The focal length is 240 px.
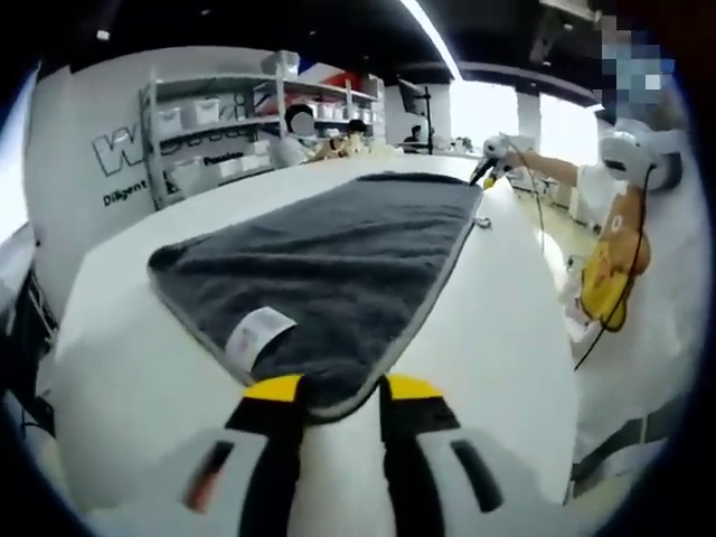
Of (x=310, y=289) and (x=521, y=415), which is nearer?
(x=521, y=415)

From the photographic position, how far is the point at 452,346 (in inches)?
5.67

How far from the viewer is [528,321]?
15.1 centimetres

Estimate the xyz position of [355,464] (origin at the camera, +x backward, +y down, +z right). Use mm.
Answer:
(-84, 94, 1)

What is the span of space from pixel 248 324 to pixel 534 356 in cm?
20.6

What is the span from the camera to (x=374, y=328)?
0.16 meters

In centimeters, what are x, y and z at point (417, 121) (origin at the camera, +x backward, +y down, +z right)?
(-455.0, -341.0, 151.7)

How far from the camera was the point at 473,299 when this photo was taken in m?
0.18

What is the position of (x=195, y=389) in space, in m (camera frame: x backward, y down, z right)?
(-0.116, 0.081, -0.105)

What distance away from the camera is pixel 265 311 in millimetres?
166

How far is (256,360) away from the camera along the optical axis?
132 mm

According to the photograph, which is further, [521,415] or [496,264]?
[496,264]

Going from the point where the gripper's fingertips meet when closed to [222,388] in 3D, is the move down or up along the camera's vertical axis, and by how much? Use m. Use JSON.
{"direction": "down", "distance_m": 0.027}

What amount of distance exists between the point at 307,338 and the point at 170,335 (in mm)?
134

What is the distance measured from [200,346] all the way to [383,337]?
14.0 centimetres

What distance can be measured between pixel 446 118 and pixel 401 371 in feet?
20.43

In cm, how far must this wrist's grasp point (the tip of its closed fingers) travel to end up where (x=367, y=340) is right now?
2.7

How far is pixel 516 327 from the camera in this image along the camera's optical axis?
148mm

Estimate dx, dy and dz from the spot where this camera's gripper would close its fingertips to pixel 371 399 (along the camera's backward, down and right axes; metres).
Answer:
(0.008, 0.023, 0.013)

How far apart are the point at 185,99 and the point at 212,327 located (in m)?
2.92

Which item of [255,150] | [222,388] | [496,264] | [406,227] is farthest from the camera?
[255,150]

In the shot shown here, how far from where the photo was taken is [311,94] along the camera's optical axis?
9.921 ft

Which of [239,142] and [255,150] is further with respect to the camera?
[239,142]

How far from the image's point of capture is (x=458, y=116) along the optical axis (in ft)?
14.41

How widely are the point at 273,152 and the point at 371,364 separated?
77.78 inches

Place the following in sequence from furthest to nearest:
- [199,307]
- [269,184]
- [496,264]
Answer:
[269,184], [496,264], [199,307]

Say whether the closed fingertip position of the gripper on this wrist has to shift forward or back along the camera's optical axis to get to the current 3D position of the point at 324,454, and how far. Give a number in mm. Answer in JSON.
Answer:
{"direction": "back", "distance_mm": 36}
